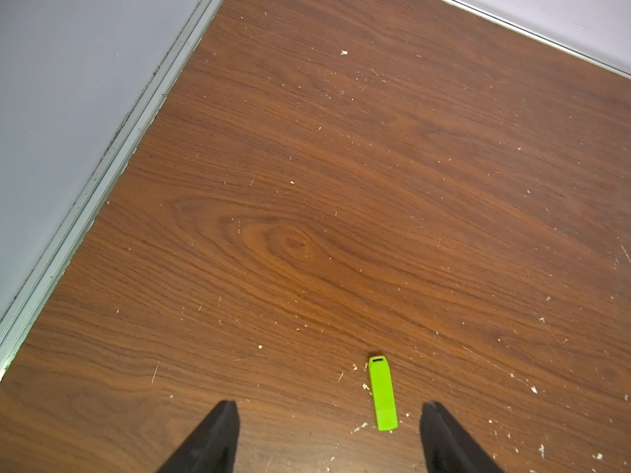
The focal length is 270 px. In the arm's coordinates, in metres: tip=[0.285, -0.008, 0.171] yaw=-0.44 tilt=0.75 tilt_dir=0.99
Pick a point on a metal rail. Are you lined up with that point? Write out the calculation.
Metal rail: pixel (54, 253)
Where the gripper would land if it went straight down: (309, 356)
Gap right in the image ≈ -0.247 m
Gap up in the image ≈ 0.090 m
Image right, in the arm's axes = (cos(yaw), sin(yaw)) = (cos(-0.44), sin(-0.44)) = (0.905, -0.426)
Image up, in the arm's axes = (-sin(yaw), cos(yaw)) = (0.426, 0.905)
Move = gap right × image right + gap up × image up = -0.247 × (0.905, -0.426) + 0.090 × (0.426, 0.905) = (-0.185, 0.187) m
Goal = tip + move = (0.285, -0.008) + (-0.185, 0.187) = (0.100, 0.179) m
Distance to move = √((-0.185)² + 0.187²) = 0.263 m
Lined up (within 0.02 m)? 0.263 ≥ 0.02, so no
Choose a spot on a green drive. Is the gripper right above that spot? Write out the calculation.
Green drive: pixel (381, 393)
Where the gripper would land if it went straight down: (309, 356)
Gap right in the image ≈ 0.065 m
Gap up in the image ≈ -0.029 m
Image right, in the arm's axes = (cos(yaw), sin(yaw)) = (cos(-0.44), sin(-0.44)) = (0.905, -0.426)
Image up, in the arm's axes = (-sin(yaw), cos(yaw)) = (0.426, 0.905)
Move = gap right × image right + gap up × image up = 0.065 × (0.905, -0.426) + (-0.029) × (0.426, 0.905) = (0.046, -0.054) m
Goal = tip + move = (0.285, -0.008) + (0.046, -0.054) = (0.331, -0.062) m
Distance to move = √(0.046² + (-0.054)²) = 0.071 m
Lined up (within 0.02 m)? 0.071 ≥ 0.02, so no
